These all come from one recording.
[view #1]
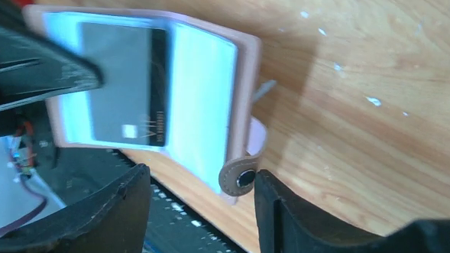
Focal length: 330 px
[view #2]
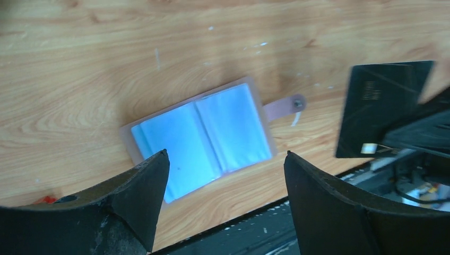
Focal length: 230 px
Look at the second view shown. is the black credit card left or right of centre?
right

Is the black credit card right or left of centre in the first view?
left

